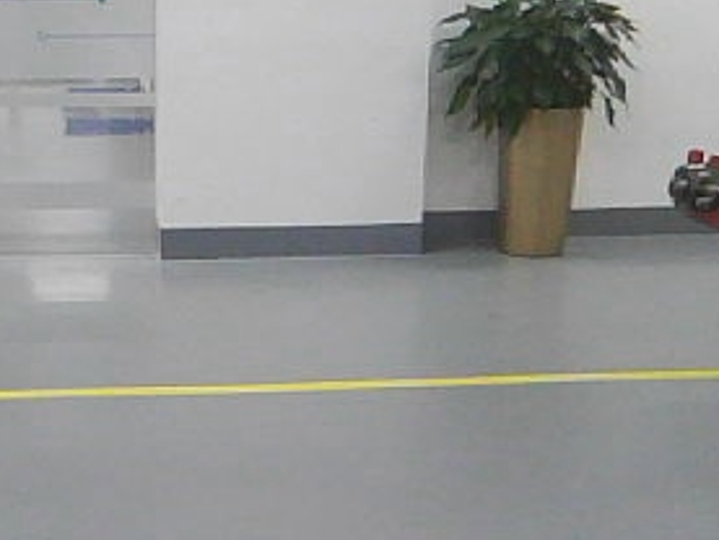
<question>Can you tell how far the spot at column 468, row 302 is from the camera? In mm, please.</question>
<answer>3846</answer>
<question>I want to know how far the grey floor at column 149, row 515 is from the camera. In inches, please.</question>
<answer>91.3</answer>
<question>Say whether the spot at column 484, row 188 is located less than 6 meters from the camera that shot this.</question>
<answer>yep</answer>
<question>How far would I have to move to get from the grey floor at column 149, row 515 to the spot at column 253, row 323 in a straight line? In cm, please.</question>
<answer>130.8</answer>
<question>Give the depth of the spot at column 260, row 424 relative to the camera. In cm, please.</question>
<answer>279.7</answer>
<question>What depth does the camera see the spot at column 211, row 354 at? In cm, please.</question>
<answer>327.6</answer>
